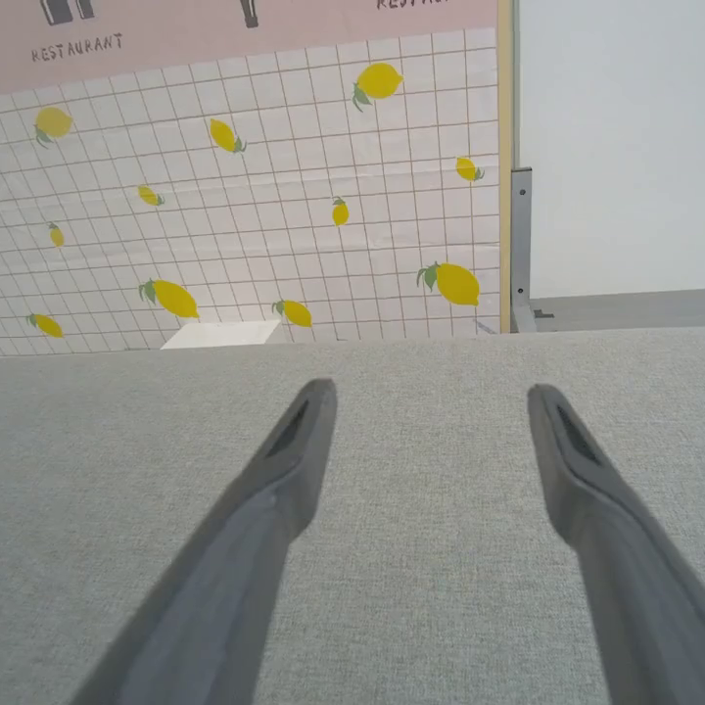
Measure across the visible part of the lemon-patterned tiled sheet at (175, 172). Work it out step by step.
Real span ≈ 49.4 cm
Endpoints: (171, 67), (182, 323)
Span in the image = √((182 - 171)² + (323 - 67)²) = 256 px
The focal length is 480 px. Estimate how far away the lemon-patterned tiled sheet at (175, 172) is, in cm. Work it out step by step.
Distance from the camera = focal length · real span / span in the image = 480 · 49.4 / 256 = 92.6 cm
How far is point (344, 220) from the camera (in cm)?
88.8
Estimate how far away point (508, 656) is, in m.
0.193
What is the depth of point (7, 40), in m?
0.773
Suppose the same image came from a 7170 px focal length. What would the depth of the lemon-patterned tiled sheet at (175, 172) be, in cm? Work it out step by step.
Distance from the camera = focal length · real span / span in the image = 7170 · 49.4 / 256 = 1383.6 cm
